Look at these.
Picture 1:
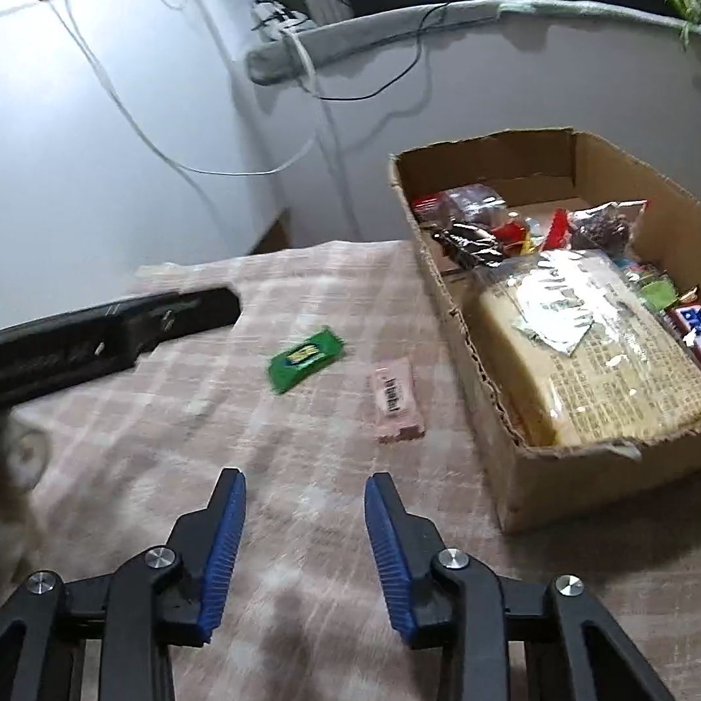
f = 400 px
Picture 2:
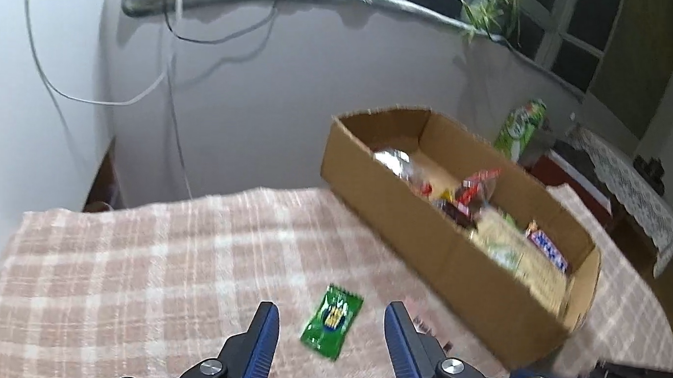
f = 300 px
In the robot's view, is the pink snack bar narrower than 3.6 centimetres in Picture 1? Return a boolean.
True
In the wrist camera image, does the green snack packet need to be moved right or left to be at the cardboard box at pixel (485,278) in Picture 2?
Right.
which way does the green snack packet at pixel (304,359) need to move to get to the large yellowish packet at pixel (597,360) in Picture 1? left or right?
Right.
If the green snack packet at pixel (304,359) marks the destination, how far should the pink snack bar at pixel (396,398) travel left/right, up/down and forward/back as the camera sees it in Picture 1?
Left by 4.3 centimetres, up by 2.1 centimetres, forward by 3.8 centimetres.
